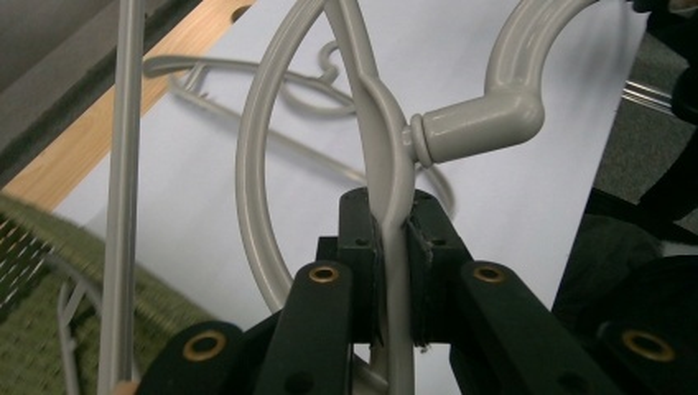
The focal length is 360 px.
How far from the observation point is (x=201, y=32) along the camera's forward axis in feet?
1.680

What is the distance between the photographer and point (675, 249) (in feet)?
1.505

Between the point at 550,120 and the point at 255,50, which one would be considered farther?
the point at 255,50

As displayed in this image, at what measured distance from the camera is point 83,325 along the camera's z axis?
32.7 cm

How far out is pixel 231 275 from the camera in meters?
0.350

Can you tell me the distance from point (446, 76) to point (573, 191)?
19.9cm

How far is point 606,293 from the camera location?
0.412 metres

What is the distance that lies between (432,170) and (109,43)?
152.3cm

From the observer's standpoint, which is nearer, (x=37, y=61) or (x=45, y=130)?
(x=45, y=130)

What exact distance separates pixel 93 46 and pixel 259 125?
1670 mm

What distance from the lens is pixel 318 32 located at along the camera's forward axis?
486 mm

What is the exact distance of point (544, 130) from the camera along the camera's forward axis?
1.345ft

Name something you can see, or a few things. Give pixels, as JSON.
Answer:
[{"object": "held hanger", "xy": [387, 165]}]

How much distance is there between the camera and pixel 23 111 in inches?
49.06

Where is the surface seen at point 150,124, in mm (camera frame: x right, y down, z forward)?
(-240, -89, 430)

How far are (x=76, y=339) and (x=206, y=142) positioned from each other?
0.756 ft

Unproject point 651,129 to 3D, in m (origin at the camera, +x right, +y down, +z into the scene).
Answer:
(0.891, -0.203, 1.047)

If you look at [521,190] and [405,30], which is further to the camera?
[405,30]
